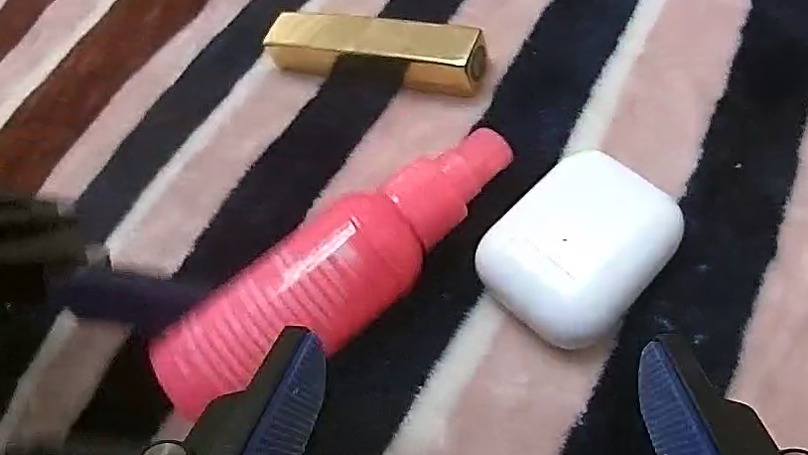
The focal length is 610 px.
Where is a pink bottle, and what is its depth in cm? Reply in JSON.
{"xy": [328, 274], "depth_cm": 15.3}
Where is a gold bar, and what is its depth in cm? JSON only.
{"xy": [380, 49], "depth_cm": 21.0}
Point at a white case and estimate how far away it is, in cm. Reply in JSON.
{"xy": [581, 249], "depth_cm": 15.6}
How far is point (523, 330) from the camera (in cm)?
16.2
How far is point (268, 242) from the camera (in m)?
0.192
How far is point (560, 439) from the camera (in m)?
0.143
